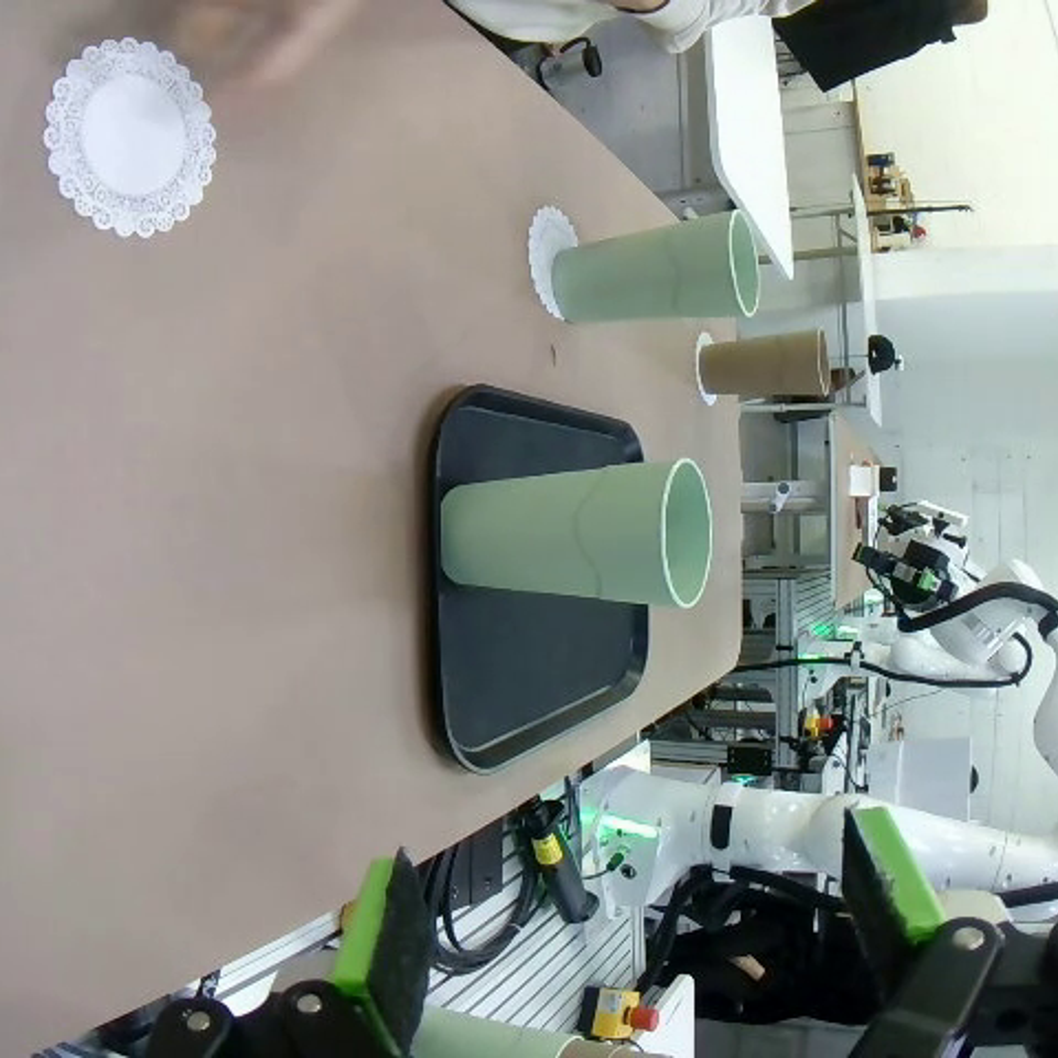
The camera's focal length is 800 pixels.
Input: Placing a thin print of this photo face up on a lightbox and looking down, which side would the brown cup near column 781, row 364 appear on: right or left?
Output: right
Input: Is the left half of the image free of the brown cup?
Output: yes
